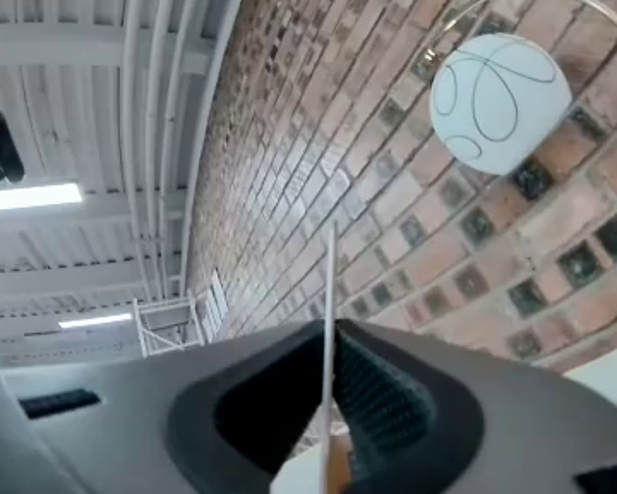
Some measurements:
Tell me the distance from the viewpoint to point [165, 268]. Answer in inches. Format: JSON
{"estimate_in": 131.8}
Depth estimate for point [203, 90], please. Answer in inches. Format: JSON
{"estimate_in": 68.4}
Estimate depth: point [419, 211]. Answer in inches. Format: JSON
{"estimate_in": 16.0}
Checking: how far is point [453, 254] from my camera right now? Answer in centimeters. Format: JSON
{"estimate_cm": 37.2}
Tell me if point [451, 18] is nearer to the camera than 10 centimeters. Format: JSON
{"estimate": false}
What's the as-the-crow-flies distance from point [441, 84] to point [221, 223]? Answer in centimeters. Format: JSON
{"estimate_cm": 137.0}
